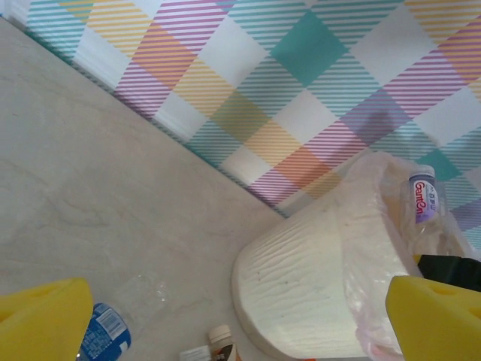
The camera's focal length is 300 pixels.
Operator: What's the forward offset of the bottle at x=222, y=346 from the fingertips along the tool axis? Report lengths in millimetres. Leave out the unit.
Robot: 206
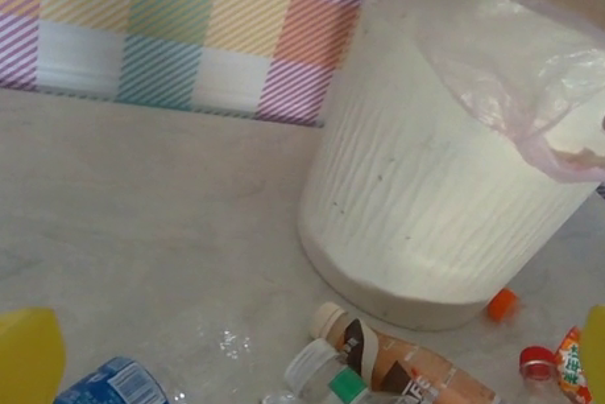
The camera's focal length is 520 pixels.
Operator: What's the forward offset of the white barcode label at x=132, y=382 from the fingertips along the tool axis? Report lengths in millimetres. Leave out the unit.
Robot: 131
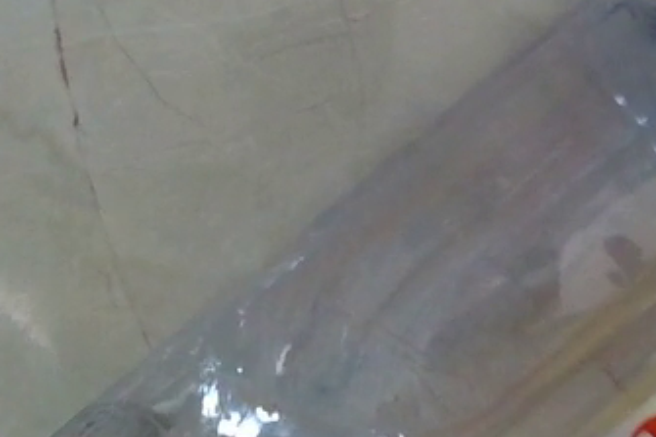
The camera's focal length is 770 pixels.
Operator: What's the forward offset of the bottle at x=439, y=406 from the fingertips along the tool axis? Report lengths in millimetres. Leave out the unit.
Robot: 35
